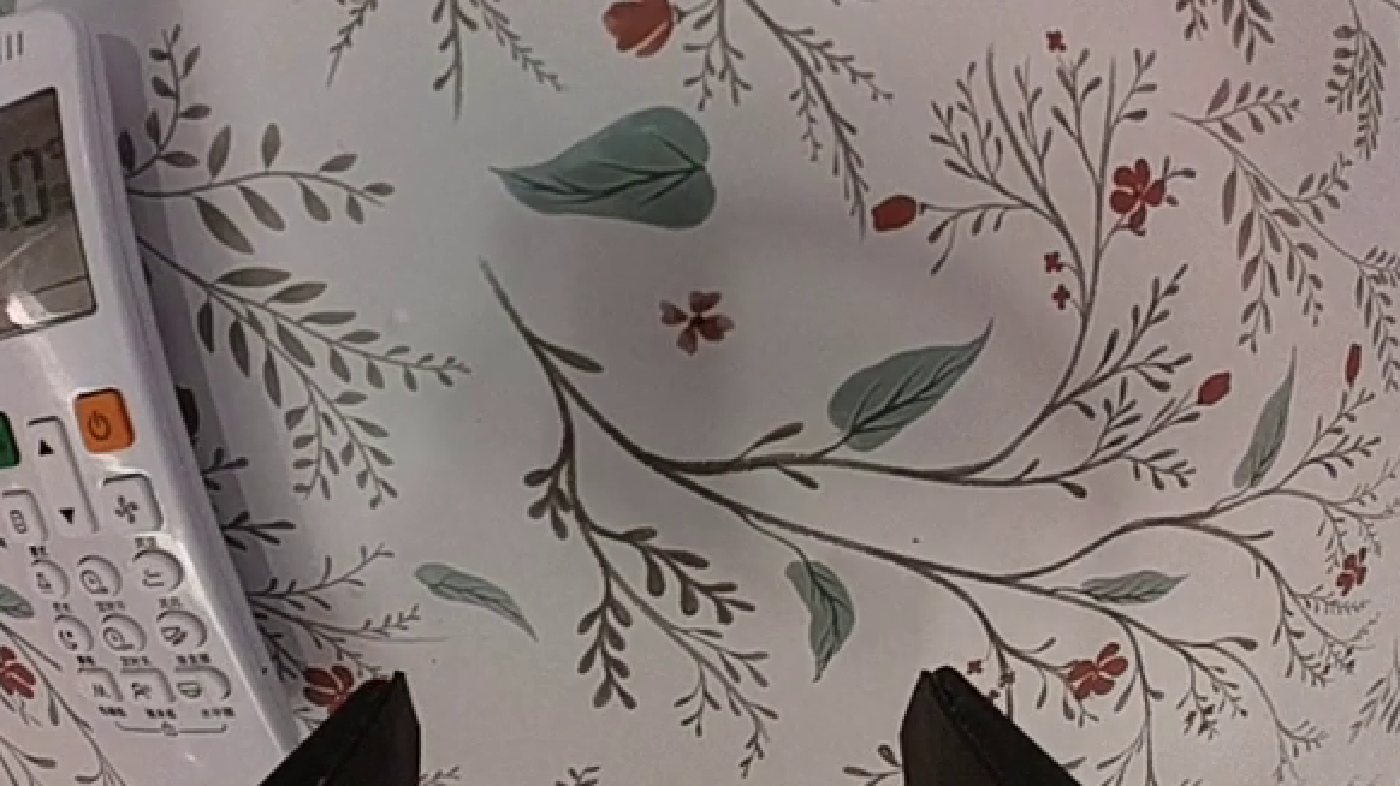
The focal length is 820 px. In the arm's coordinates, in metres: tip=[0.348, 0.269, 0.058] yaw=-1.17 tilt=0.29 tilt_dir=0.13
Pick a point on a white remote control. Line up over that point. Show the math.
White remote control: pixel (54, 356)
Spot straight below the gripper: (633, 558)
Error right in the picture ≈ -0.094 m
Error up in the picture ≈ 0.043 m
Picture right, in the arm's axes = (cos(yaw), sin(yaw)) = (cos(-1.17), sin(-1.17)) = (0.390, -0.921)
Picture up, in the arm's axes = (-sin(yaw), cos(yaw)) = (0.921, 0.390)
Move = error right * picture right + error up * picture up = -0.094 * (0.390, -0.921) + 0.043 * (0.921, 0.390) = (0.003, 0.103) m
New position = tip + move = (0.348, 0.269) + (0.003, 0.103) = (0.351, 0.372) m
Distance to move = sqrt(0.003^2 + 0.103^2) = 0.103 m
Lined up before the move (within 0.02 m)? 0.103 >= 0.02, so no
